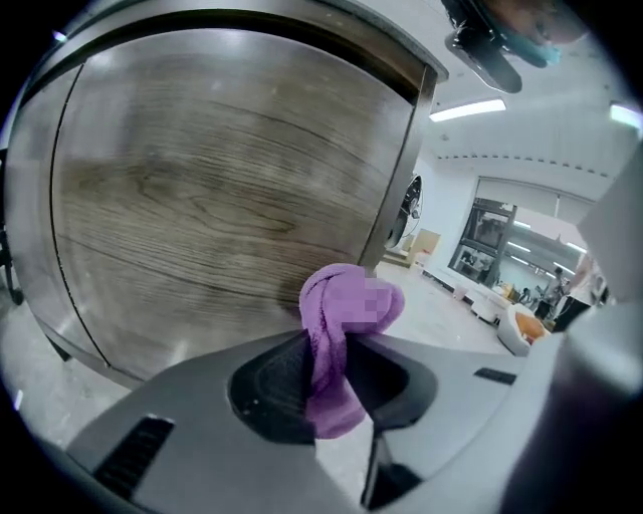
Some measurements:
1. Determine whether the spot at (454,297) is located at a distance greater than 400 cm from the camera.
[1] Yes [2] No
[2]
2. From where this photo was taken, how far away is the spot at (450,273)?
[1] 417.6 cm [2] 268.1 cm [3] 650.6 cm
[2]
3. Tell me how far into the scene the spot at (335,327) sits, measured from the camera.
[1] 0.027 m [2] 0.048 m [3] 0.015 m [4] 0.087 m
[4]
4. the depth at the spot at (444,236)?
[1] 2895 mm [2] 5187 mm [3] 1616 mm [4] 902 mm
[1]
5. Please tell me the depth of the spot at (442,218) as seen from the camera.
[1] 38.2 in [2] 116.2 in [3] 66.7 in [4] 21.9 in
[2]
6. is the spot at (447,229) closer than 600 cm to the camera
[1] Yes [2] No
[1]
